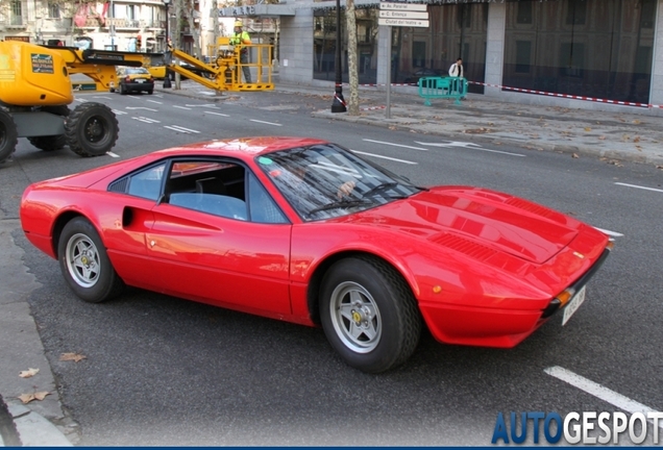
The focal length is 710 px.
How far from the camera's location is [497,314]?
12.3 feet

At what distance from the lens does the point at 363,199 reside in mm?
4926

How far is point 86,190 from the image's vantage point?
557 cm

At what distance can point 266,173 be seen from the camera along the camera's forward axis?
473 cm

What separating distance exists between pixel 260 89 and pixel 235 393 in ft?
52.6

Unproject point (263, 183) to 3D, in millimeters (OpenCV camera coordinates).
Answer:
(-447, -270, 4676)

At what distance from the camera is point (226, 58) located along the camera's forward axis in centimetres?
1938

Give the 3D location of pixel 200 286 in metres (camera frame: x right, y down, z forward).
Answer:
(-0.88, 0.42, 4.78)

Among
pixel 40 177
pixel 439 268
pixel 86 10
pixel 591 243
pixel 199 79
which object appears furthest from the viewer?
pixel 86 10

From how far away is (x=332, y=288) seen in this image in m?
4.19

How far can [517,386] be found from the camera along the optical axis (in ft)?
13.2

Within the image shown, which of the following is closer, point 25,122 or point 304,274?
point 304,274

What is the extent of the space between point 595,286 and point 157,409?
360cm

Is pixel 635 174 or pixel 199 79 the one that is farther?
pixel 199 79

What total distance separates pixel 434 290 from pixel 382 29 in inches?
1286

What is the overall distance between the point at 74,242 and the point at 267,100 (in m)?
26.1

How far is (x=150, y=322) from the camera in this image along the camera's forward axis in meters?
5.21

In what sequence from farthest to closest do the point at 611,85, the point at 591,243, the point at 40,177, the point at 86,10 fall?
the point at 86,10 → the point at 611,85 → the point at 40,177 → the point at 591,243

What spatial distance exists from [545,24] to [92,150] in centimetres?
1864

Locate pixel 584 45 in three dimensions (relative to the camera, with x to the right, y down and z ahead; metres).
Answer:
(8.84, -6.29, 24.97)

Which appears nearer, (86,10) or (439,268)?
(439,268)

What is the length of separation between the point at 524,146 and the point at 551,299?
41.6ft

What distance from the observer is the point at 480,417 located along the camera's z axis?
371 centimetres
